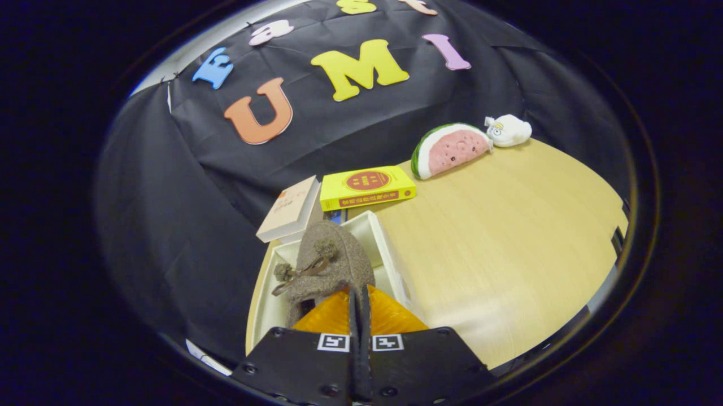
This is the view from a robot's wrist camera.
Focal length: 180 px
distance camera the cream book at (289, 210)
[1] 48.1 centimetres
[2] 81.9 centimetres
1
Need depth of the yellow book at (367, 187) from the camera.
[1] 50.7 centimetres
[2] 27.1 centimetres
[3] 14.5 centimetres
1
How far apart, point to point, are the cream book at (289, 210) and the watermelon-slice plush at (451, 149)?
[1] 101.9 centimetres
[2] 52.6 centimetres
2
